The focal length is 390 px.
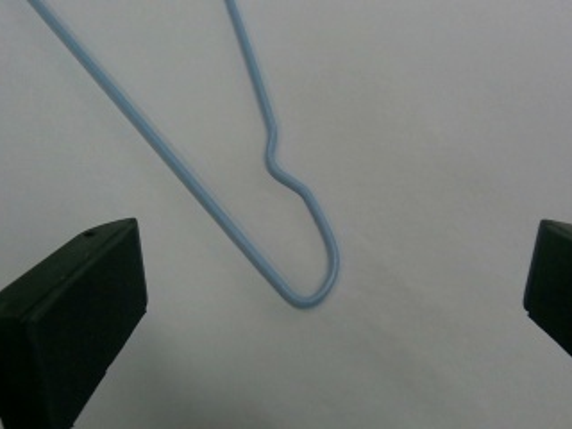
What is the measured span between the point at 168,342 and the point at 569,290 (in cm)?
15.0

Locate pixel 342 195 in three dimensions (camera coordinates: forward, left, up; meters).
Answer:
(0.192, -0.028, 0.009)

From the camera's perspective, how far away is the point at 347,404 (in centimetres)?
16.2

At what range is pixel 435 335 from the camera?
0.556ft

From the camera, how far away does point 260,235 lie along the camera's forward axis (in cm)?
18.6

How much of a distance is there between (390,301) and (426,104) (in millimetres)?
108

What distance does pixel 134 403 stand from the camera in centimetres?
16.4

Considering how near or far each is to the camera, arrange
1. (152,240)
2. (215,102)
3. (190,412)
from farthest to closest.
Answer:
(215,102) → (152,240) → (190,412)

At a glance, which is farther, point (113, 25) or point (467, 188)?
point (113, 25)

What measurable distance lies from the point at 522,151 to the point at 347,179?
93 mm

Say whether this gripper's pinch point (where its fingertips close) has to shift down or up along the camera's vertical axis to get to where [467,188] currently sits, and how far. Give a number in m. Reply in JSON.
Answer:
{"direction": "up", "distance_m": 0.021}

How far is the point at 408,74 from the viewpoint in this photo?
214 millimetres

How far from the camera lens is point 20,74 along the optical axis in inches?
8.63

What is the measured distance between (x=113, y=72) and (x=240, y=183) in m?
0.100

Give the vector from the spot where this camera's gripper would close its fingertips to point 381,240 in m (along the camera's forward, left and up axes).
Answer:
(0.072, -0.034, -0.004)

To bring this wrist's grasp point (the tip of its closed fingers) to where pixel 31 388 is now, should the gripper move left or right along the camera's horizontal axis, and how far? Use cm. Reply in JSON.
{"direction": "left", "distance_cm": 5.0}

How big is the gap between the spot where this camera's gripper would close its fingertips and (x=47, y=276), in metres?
0.069

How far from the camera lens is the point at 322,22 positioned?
0.227 metres

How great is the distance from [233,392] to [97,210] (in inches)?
4.28

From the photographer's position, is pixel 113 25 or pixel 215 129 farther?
pixel 113 25

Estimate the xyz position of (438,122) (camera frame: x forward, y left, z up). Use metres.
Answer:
(0.203, -0.081, 0.049)

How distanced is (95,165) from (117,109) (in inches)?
1.31

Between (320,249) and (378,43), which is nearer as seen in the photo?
(320,249)

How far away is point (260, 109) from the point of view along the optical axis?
0.684 feet

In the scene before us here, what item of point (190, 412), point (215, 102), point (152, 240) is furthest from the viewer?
point (215, 102)

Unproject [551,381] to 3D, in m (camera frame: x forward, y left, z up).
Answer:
(0.162, -0.114, -0.072)

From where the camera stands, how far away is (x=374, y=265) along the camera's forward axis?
180 millimetres
